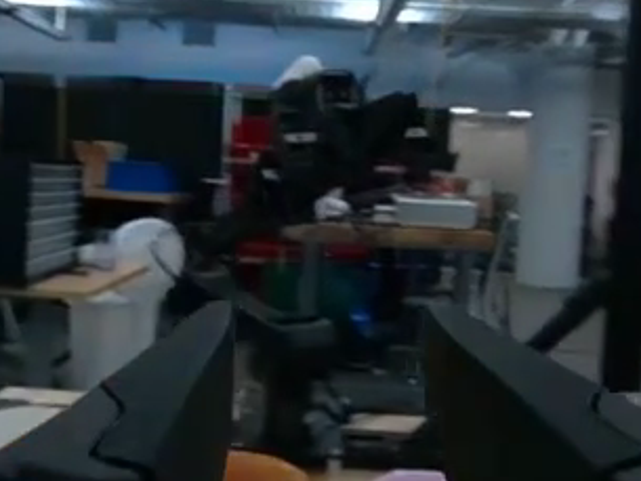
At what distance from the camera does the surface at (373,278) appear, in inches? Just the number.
141.7
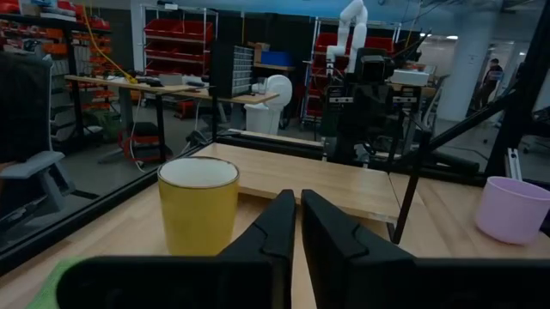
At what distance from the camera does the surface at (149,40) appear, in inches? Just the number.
172.6
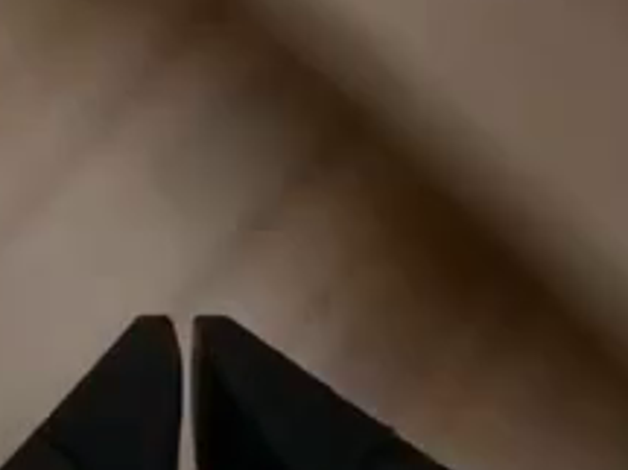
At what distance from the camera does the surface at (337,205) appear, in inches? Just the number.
7.5
